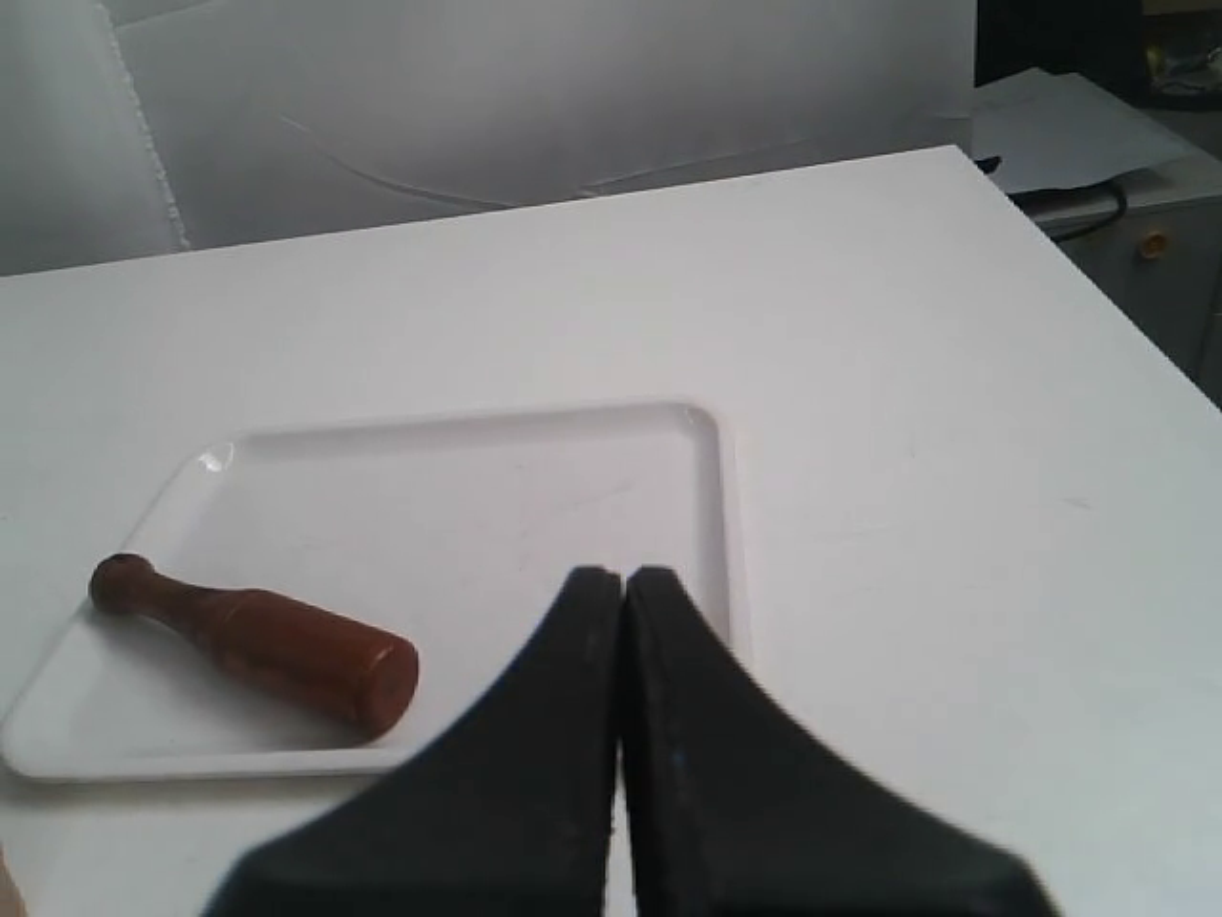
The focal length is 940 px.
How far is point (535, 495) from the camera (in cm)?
40.4
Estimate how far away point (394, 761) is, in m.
0.296
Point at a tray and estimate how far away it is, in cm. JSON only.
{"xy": [476, 497], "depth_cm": 40.8}
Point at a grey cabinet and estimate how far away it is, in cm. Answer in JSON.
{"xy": [1163, 247], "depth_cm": 70.8}
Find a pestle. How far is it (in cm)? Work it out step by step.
Position in the image: (258, 640)
Edge pixels: (233, 679), (272, 592)
Size in pixels = sqrt((272 - 233)**2 + (679 - 592)**2) = 95 px
True size ~ 3.1 cm
Distance from the camera = focal length * true size / size in pixels = 940 * 3.1 / 95 = 30.7 cm
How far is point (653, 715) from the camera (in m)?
0.082
